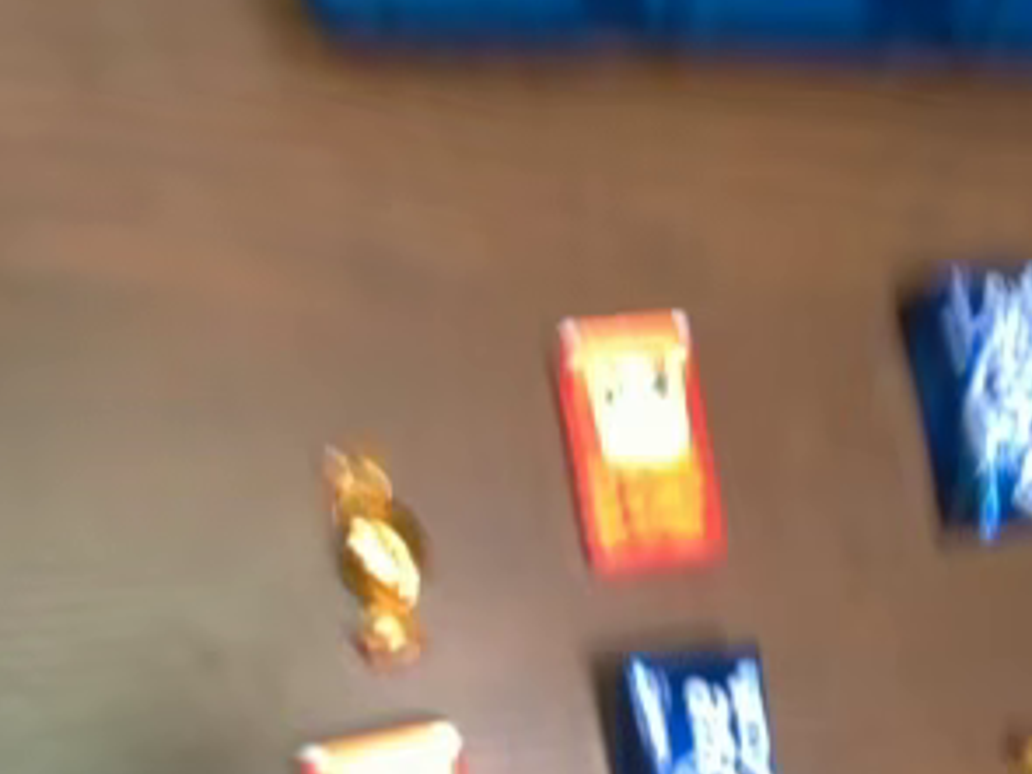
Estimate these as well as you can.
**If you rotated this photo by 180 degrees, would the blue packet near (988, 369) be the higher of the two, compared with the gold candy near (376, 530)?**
No

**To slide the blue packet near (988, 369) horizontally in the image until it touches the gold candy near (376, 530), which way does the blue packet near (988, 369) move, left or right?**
Left

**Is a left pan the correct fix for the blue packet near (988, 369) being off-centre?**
No

